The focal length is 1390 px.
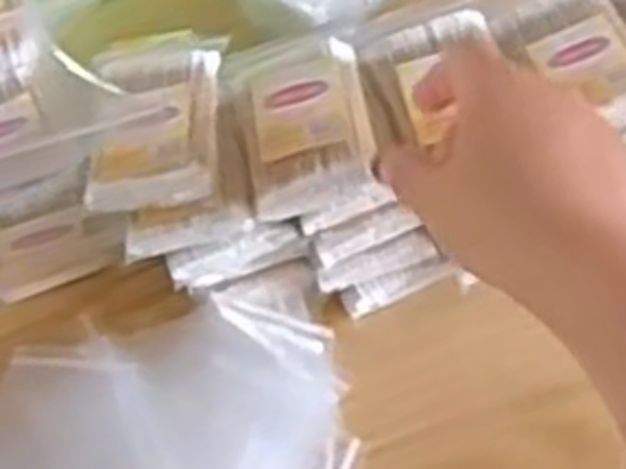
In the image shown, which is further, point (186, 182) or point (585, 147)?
point (186, 182)

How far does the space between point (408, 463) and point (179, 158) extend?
16.6cm

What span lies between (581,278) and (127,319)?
286 millimetres

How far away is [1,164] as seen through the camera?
0.605 metres

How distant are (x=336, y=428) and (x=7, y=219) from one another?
17.2 cm

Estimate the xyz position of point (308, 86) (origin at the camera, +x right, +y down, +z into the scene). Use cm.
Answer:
(-0.2, -6.5, 61.4)

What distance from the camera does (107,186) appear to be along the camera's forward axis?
60.3cm

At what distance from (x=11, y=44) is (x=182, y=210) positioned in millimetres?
109

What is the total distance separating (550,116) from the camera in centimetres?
48.2

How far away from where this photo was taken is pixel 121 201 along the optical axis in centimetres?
60.5

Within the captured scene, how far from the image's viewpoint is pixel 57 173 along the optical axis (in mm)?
618

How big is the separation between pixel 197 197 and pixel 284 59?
7.5 centimetres

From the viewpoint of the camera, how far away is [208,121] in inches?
24.14

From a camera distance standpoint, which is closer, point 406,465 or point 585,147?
point 585,147

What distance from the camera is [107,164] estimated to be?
1.965ft

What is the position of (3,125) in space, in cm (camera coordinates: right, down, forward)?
(-12.8, -4.5, 57.8)

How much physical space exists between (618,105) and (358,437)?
0.185 metres

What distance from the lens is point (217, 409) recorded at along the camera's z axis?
60.3 cm

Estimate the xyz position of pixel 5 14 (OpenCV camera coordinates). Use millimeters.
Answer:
(-116, -83, 526)

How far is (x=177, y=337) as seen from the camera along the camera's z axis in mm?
636
